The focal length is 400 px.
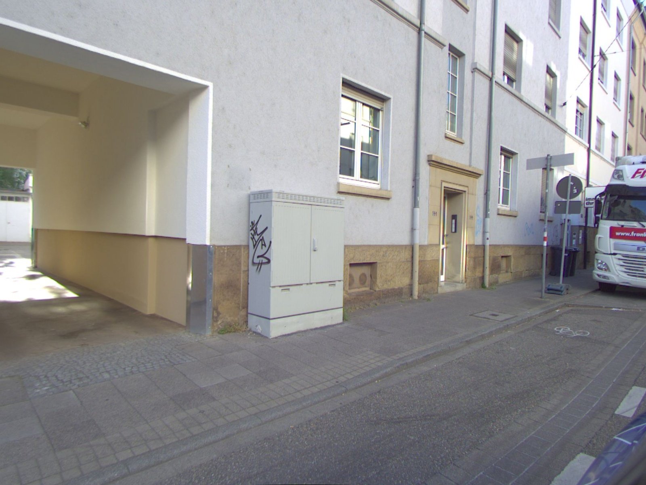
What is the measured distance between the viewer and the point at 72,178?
909 cm

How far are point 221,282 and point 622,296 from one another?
419 inches

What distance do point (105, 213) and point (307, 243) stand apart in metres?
4.42

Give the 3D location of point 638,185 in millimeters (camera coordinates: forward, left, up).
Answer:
(10743, -8175, 1422)

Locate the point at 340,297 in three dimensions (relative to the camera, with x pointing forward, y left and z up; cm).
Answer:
(684, -30, -90)

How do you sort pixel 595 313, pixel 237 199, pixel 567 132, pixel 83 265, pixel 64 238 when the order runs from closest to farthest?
pixel 237 199 → pixel 595 313 → pixel 83 265 → pixel 64 238 → pixel 567 132

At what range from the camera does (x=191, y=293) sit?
519 cm

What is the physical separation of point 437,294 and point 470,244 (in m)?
2.15

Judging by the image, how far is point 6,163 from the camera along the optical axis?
11.5m

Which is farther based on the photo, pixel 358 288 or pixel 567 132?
pixel 567 132

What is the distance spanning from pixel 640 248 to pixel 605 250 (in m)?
0.72

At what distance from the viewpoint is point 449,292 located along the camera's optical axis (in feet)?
30.7

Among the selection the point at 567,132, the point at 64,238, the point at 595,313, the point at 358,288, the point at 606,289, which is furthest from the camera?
the point at 567,132

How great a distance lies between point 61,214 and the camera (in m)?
9.84

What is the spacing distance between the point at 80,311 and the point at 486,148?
1003cm

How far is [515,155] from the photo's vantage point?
12.7 metres

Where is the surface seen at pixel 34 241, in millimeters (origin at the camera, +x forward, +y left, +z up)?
(12233, 9063, 13)

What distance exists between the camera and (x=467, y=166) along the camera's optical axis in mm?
9829

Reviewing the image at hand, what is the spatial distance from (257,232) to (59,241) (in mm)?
7850

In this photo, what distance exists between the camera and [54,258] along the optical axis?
35.1 feet

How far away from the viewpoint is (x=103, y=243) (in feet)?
25.5

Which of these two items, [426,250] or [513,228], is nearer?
[426,250]

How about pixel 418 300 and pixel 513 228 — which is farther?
pixel 513 228
